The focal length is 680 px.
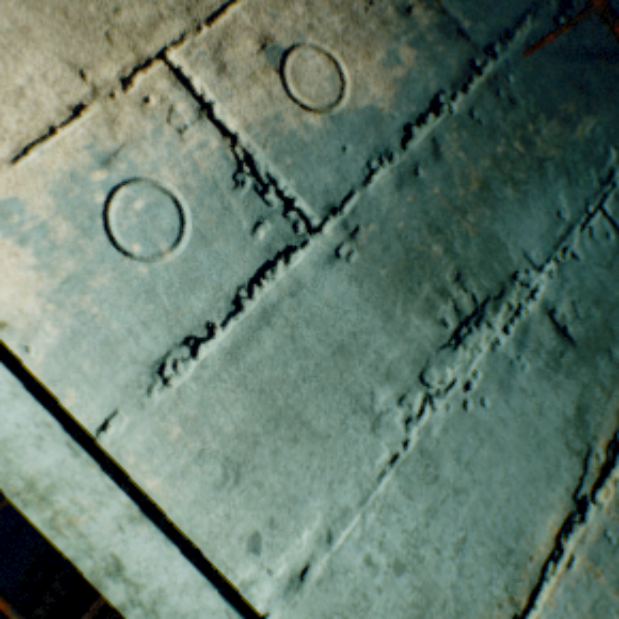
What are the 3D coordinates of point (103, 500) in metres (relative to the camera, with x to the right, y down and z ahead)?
(-0.26, 0.24, 0.84)

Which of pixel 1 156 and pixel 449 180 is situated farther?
pixel 449 180

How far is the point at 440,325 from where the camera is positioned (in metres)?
1.11

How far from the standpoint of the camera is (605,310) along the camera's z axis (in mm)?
1275

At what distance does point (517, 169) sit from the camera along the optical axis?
124 centimetres

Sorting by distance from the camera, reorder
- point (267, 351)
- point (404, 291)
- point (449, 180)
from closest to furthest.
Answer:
1. point (267, 351)
2. point (404, 291)
3. point (449, 180)

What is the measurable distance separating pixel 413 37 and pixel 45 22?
61cm

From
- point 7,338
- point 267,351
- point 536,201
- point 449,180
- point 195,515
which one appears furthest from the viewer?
point 536,201

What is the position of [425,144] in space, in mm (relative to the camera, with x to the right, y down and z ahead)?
(186, -276, 1155)

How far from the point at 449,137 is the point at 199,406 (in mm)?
632

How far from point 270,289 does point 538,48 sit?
2.30 feet

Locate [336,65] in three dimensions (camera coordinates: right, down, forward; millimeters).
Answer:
(37, -394, 1099)

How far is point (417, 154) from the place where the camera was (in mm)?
1143

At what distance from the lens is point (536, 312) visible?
120cm

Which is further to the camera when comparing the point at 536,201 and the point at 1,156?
the point at 536,201

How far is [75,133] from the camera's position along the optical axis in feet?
2.89

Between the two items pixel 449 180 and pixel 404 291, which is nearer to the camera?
pixel 404 291

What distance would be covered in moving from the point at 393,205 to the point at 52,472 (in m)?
0.65

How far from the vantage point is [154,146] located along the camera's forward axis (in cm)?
93

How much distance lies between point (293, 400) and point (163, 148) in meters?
0.40

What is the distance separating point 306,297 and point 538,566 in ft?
1.82

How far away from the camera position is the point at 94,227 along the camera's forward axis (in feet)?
2.87

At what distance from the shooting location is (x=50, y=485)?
84 cm
